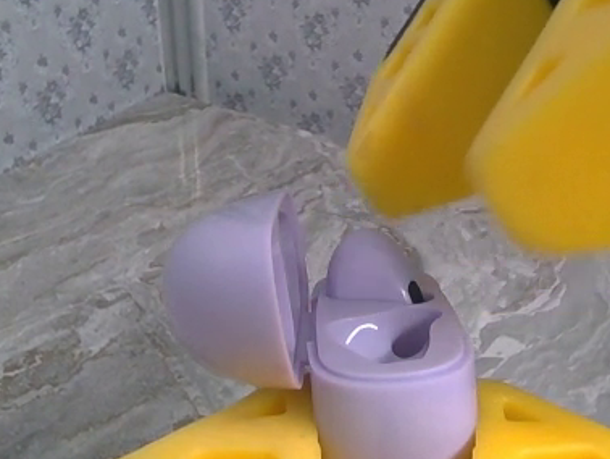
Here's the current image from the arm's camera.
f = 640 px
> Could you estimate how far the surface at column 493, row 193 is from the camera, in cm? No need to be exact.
7
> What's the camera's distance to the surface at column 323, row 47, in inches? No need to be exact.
30
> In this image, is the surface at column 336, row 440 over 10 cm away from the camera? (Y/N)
N
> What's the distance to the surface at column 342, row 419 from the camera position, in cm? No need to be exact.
7
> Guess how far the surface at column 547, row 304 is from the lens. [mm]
506
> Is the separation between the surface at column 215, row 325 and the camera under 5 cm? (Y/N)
N
